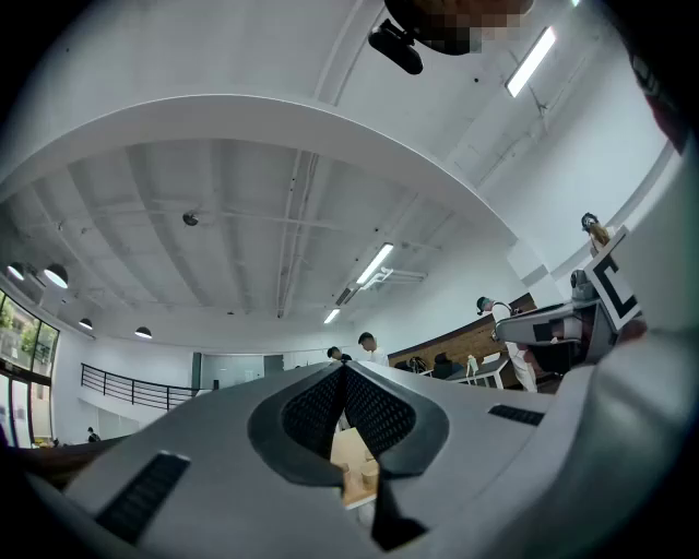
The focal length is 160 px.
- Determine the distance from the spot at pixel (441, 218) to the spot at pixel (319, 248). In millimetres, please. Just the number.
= 2376
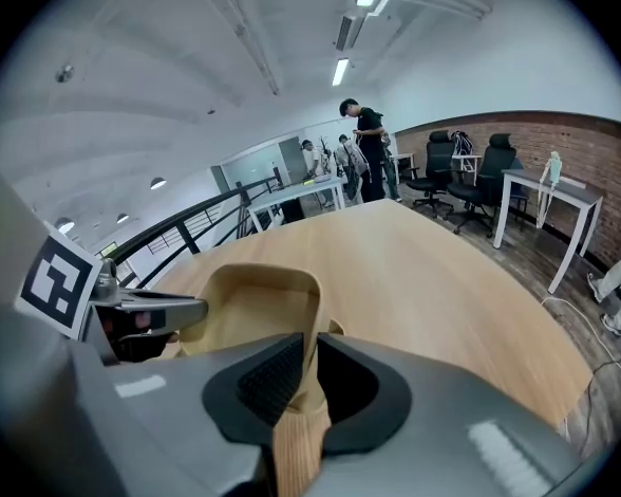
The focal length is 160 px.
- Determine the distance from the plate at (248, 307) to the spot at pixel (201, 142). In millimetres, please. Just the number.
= 6052
